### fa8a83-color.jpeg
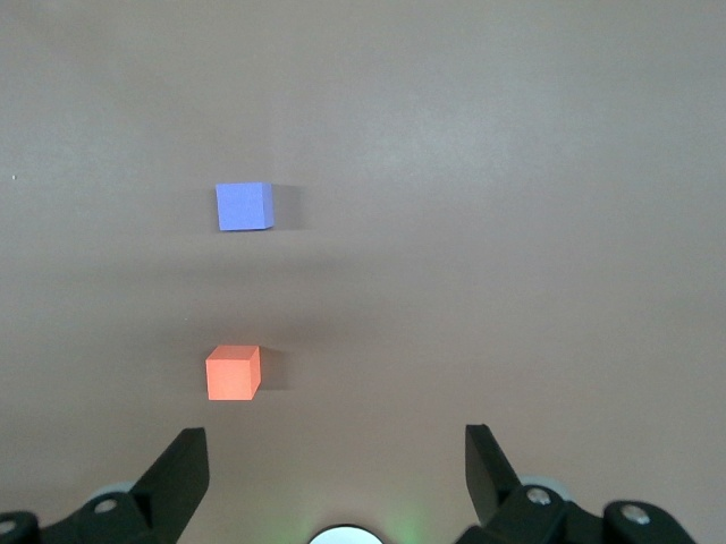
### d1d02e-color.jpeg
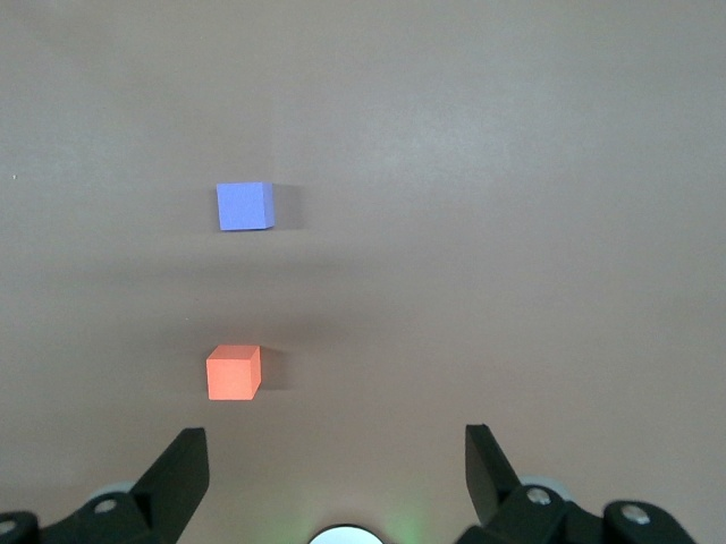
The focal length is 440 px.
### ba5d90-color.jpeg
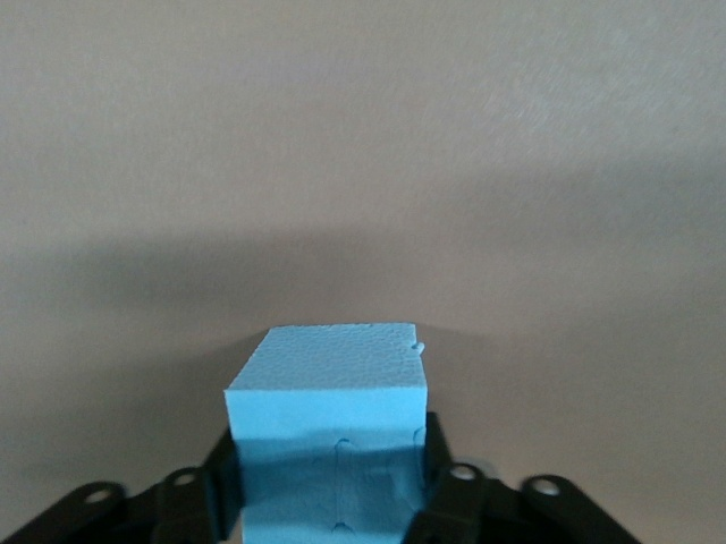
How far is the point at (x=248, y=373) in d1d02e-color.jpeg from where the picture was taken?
The camera is 61.3 centimeters from the point at (x=248, y=373) in d1d02e-color.jpeg.
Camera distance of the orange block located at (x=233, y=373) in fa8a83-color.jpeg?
About 61.2 centimeters from the camera.
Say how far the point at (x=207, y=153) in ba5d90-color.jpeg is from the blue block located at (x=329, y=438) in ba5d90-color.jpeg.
Close to 11.5 centimeters.
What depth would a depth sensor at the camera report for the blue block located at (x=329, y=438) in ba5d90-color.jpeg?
Maybe 12.9 centimeters.
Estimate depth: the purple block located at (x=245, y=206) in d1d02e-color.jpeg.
Looks like 56.9 centimeters.
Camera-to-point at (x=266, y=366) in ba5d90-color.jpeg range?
Roughly 14.3 centimeters.
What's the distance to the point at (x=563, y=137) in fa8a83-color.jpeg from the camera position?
The camera is 60.6 centimeters from the point at (x=563, y=137) in fa8a83-color.jpeg.
